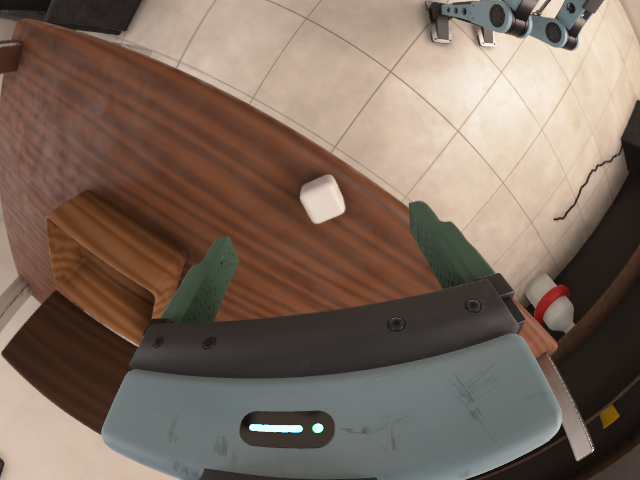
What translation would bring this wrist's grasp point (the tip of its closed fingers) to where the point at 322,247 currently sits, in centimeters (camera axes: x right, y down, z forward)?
(0.4, 1.2, 12.5)

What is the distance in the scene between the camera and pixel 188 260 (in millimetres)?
289

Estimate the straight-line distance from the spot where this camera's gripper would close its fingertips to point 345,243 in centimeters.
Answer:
12.6

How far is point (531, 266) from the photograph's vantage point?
1278 millimetres

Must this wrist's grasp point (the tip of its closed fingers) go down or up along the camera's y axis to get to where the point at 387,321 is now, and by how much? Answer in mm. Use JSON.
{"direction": "down", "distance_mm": 24}

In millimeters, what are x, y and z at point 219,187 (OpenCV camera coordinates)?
(-102, -53, 241)

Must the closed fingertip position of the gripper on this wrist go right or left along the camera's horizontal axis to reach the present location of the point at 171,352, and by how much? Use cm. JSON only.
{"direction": "left", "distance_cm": 4.3}

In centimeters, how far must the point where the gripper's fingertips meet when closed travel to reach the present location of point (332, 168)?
10.4

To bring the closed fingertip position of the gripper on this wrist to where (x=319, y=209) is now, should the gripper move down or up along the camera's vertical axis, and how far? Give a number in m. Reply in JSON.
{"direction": "up", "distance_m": 0.022}

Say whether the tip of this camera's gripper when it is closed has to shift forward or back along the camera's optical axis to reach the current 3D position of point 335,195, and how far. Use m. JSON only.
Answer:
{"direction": "forward", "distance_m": 0.060}

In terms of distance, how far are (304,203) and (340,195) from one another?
3.3cm

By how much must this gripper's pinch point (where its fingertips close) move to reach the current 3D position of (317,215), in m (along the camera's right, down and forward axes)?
(-0.001, -0.017, 0.069)

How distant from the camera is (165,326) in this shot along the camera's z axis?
71 mm

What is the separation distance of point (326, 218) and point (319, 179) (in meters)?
0.036

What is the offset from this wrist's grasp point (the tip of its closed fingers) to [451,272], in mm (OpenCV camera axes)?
(53, 17, -62)

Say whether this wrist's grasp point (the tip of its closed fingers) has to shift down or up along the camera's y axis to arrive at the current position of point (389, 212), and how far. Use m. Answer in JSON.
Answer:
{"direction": "up", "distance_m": 0.024}

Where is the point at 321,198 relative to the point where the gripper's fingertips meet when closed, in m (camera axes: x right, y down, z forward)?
(0.002, -0.031, 0.060)

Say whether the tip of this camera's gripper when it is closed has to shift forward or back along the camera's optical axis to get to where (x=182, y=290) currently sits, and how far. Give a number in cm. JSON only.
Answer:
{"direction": "back", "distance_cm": 4.3}

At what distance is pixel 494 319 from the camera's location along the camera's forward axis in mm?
49

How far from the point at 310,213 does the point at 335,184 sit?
0.034 metres
